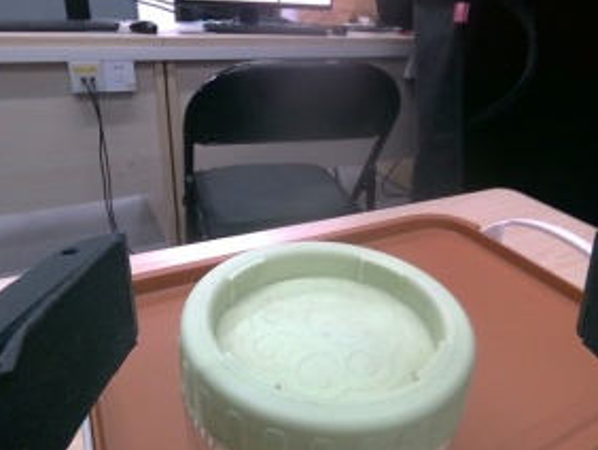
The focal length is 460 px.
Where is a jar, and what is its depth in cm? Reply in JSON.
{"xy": [327, 340], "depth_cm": 12.9}
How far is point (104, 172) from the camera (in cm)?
139.2
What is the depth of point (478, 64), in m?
1.41
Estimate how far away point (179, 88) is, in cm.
138.8
